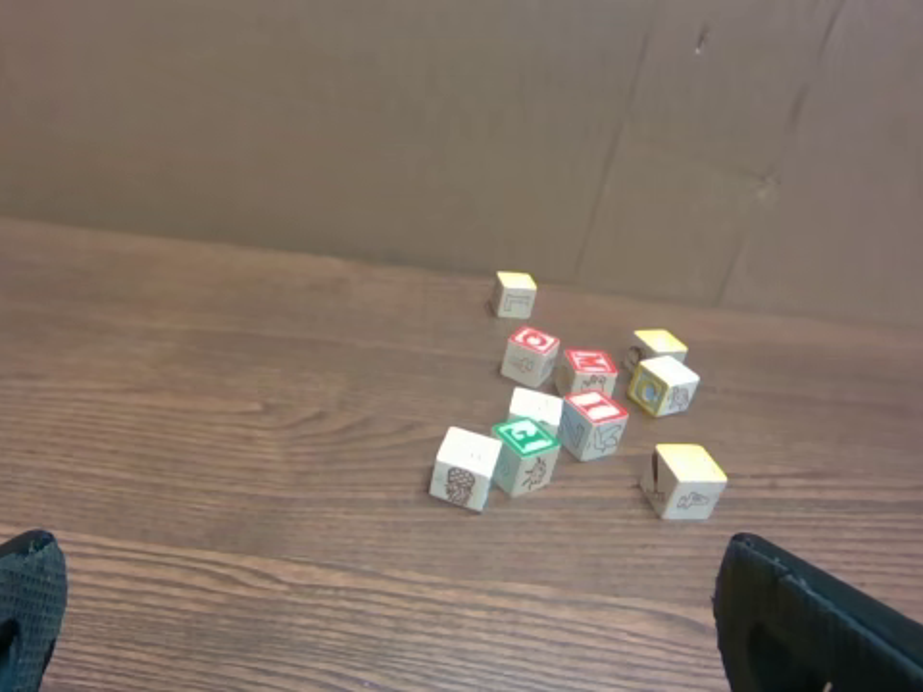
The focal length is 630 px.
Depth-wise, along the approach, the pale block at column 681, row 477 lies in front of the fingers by 20.1 centimeters.
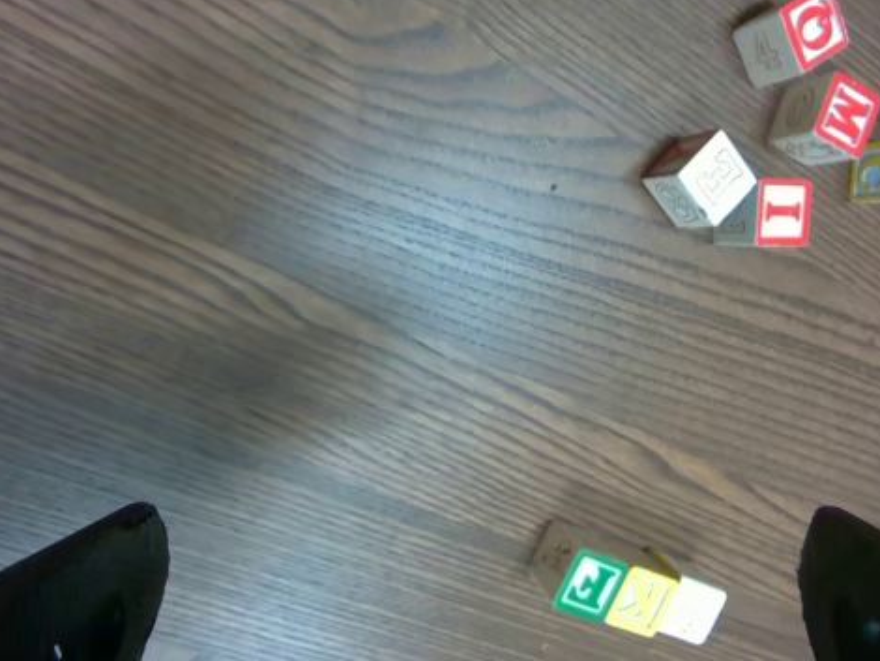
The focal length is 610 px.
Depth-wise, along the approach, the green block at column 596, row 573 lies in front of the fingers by 12.4 centimeters.
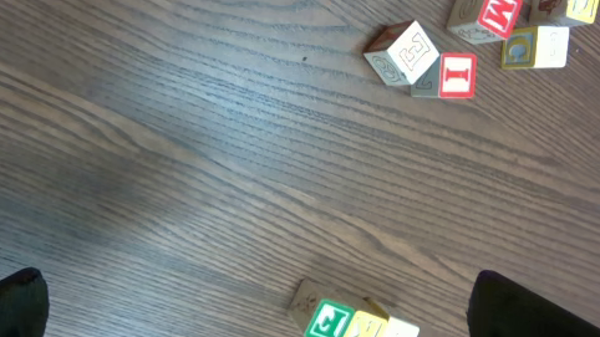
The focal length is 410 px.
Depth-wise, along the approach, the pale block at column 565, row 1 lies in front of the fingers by 24.3 centimeters.
